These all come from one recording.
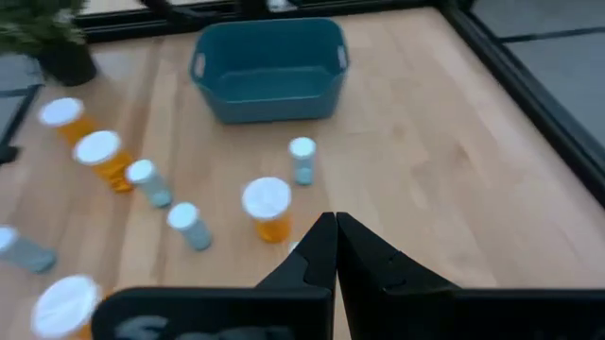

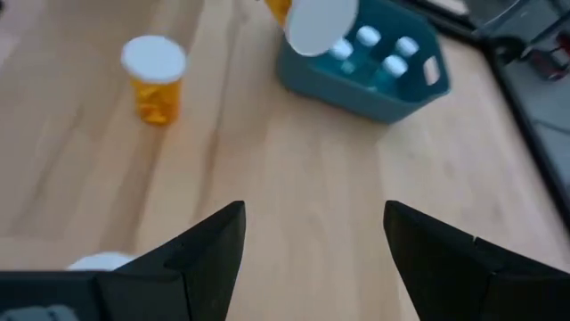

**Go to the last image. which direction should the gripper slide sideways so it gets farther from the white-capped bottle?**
Left

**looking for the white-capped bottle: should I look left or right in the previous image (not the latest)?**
Left

